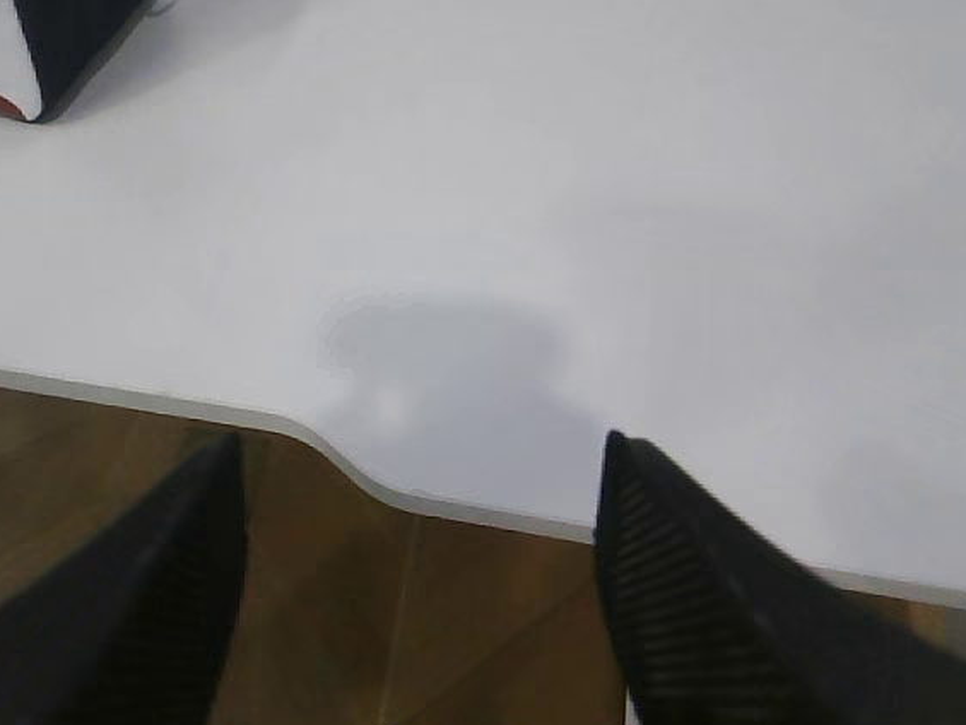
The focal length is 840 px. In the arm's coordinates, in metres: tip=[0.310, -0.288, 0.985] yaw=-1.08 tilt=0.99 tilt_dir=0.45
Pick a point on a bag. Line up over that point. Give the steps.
Bag: pixel (33, 11)
Spot straight below the gripper: (378, 705)
Error right in the image ≈ -0.168 m
Error up in the image ≈ 0.295 m
Image right, in the arm's axes = (cos(yaw), sin(yaw)) = (cos(-1.08), sin(-1.08)) = (0.471, -0.882)
Image up, in the arm's axes = (-sin(yaw), cos(yaw)) = (0.882, 0.471)
Move = error right × image right + error up × image up = -0.168 × (0.471, -0.882) + 0.295 × (0.882, 0.471) = (0.181, 0.287) m
New position = tip + move = (0.310, -0.288) + (0.181, 0.287) = (0.491, -0.001) m
Length of the move = √(0.181² + 0.287²) = 0.339 m
Lined up before moving (within 0.02 m)? 0.339 ≥ 0.02, so no
